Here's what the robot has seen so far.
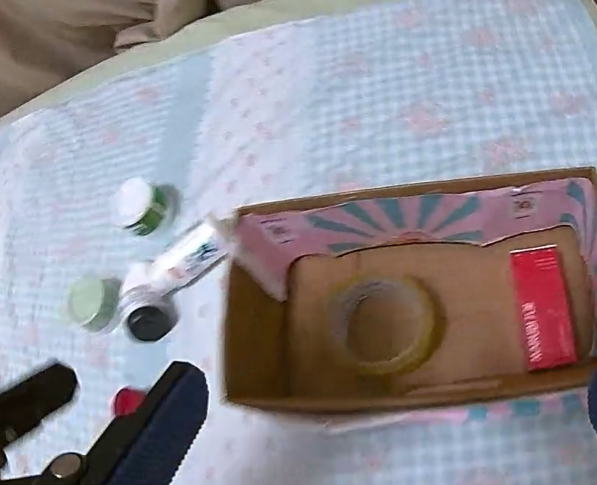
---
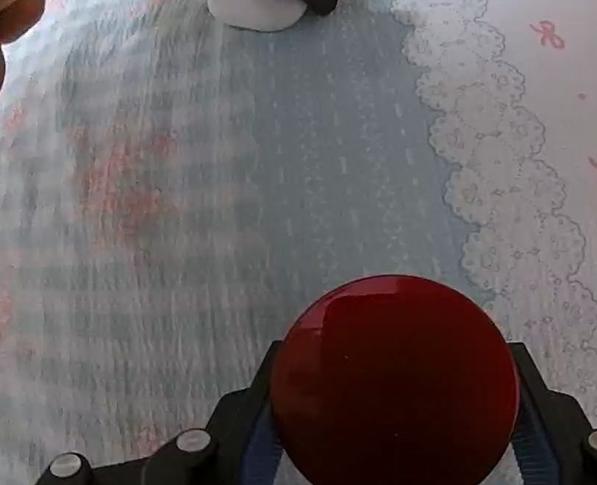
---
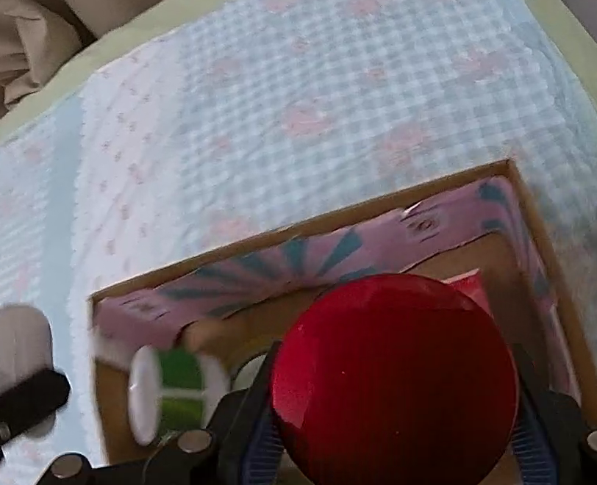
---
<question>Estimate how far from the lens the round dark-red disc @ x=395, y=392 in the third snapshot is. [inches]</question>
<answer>It's roughly 2.9 inches from the lens.</answer>
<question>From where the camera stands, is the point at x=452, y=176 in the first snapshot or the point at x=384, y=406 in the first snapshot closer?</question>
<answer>The point at x=384, y=406 in the first snapshot, it seems.</answer>
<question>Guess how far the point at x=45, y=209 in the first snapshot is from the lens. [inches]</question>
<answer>Depth: 27.1 inches.</answer>
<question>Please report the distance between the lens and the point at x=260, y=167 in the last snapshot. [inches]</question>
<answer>Approximately 16.1 inches.</answer>
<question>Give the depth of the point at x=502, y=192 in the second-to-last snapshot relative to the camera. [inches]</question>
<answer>Around 4.7 inches.</answer>
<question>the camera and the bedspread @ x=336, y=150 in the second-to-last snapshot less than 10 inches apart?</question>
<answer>Yep</answer>
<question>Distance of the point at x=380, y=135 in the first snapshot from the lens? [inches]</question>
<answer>19.5 inches or so.</answer>
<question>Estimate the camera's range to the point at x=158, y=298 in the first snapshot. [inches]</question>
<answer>I'd estimate 19.6 inches.</answer>
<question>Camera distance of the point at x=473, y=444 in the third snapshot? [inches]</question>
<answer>It's about 2.8 inches away.</answer>
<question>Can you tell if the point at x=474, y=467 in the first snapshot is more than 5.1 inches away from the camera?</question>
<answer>Yep</answer>
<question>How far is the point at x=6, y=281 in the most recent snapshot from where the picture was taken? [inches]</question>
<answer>The depth is 21.1 inches.</answer>
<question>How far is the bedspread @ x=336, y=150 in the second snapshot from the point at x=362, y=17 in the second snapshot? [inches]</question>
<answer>Just about 2.3 inches.</answer>
